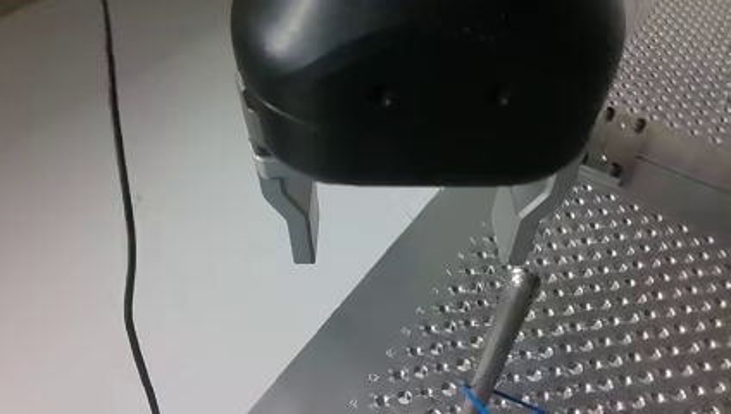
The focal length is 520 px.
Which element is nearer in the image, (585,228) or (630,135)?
(585,228)

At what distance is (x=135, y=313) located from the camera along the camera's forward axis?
0.37 metres

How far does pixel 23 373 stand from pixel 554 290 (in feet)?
1.19

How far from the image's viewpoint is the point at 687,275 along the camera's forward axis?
1.296 ft

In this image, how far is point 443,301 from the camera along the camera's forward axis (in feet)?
1.22

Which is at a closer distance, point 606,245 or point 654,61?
point 606,245

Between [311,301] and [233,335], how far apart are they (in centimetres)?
6.4

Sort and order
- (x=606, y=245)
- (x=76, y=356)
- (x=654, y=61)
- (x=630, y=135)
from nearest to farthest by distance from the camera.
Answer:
(x=76, y=356) → (x=606, y=245) → (x=630, y=135) → (x=654, y=61)

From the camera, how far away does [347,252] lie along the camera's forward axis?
439 mm

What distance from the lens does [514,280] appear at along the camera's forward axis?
0.636ft

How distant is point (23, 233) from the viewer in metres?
0.42

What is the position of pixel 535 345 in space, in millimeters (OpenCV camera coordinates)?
(109, 82, 350)

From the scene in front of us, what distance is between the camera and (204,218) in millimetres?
456

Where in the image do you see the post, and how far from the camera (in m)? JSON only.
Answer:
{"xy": [500, 337], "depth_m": 0.219}

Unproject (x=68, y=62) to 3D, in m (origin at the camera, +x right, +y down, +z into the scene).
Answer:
(-0.347, -0.183, 0.601)

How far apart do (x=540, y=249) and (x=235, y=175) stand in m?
0.28

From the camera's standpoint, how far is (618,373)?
0.34 m

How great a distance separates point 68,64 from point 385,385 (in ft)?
1.73
